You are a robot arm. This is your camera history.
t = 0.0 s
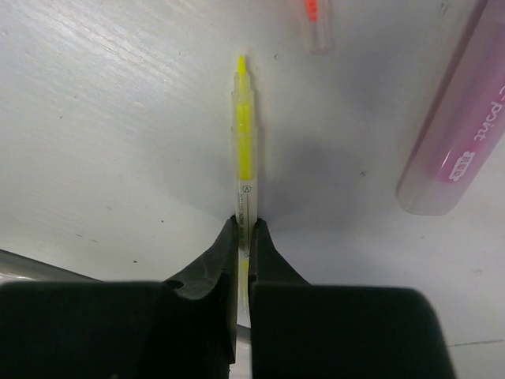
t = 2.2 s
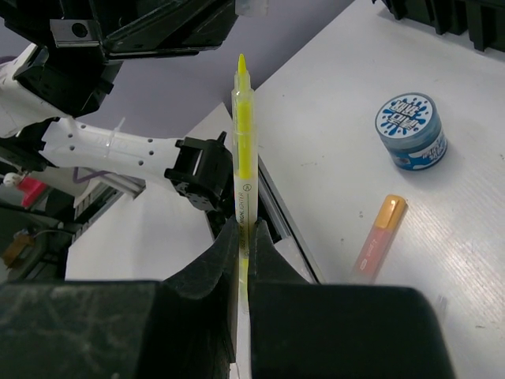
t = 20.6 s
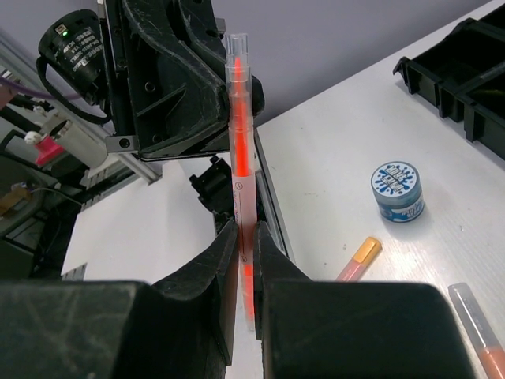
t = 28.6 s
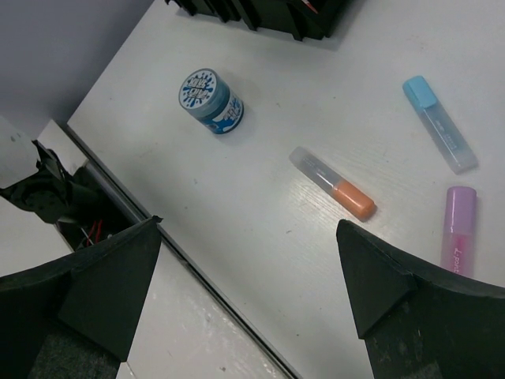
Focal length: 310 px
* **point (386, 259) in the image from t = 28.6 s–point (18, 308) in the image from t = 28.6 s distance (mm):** 93
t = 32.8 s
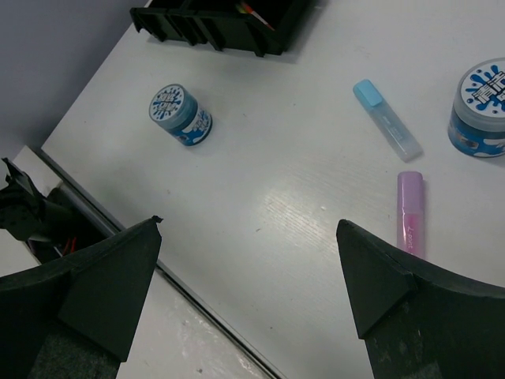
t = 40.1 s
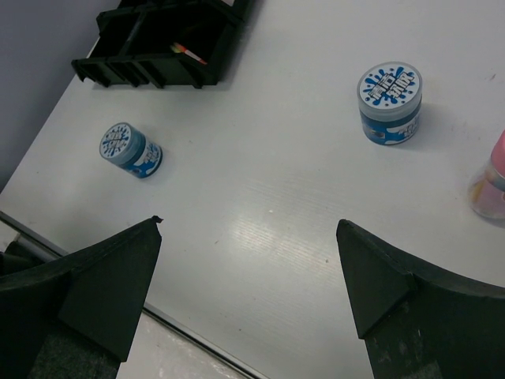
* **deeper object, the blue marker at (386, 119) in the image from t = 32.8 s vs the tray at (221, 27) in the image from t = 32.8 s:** tray
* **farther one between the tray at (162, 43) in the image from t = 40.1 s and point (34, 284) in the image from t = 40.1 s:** tray at (162, 43) in the image from t = 40.1 s
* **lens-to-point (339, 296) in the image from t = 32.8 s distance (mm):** 316
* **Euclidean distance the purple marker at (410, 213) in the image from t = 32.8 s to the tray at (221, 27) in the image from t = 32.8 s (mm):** 379
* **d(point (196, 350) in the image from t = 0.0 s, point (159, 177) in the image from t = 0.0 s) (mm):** 90
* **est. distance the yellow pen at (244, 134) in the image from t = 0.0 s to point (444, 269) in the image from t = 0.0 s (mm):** 135
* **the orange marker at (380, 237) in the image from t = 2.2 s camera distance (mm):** 353
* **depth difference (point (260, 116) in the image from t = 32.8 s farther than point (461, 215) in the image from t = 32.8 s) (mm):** 147
